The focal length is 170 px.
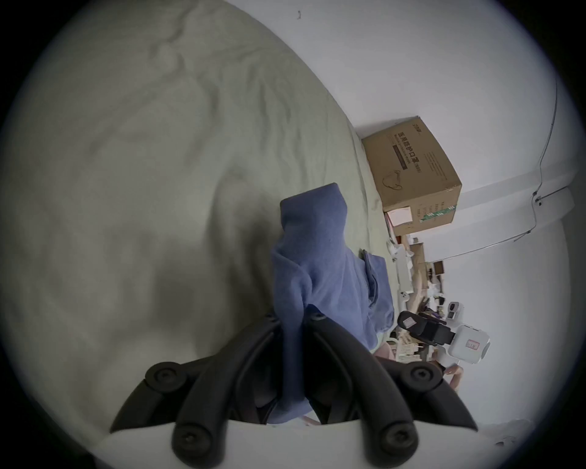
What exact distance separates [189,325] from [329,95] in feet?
3.26

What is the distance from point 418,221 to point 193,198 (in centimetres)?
123.9

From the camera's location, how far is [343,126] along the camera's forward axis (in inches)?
24.66

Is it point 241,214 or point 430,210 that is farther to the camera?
point 430,210

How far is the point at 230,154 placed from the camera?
14.2cm

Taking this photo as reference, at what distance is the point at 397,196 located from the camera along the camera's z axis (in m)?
0.82

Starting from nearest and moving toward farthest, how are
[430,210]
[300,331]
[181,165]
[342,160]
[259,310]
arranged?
[300,331] → [181,165] → [259,310] → [342,160] → [430,210]

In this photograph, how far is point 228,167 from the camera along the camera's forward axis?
138mm

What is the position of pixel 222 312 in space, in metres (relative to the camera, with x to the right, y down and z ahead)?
(-0.051, 0.056, 0.111)

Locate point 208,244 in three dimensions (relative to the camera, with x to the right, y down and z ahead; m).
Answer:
(-0.060, 0.006, 0.115)

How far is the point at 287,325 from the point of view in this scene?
0.275 feet

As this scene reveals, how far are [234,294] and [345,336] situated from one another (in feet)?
0.29

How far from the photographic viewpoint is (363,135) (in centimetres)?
104.5

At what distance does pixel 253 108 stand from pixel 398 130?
3.852ft

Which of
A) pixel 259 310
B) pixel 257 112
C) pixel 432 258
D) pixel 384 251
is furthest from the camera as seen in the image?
pixel 432 258

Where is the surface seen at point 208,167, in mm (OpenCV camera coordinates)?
(-68, -55, 122)

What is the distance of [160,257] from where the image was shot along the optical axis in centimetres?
8.6

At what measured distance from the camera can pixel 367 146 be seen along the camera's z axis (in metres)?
1.02

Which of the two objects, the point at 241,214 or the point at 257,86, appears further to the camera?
the point at 257,86

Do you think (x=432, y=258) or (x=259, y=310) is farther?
(x=432, y=258)

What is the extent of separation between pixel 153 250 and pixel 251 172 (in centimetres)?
11.2

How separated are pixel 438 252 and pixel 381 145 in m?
2.20

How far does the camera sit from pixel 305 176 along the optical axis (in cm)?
24.0
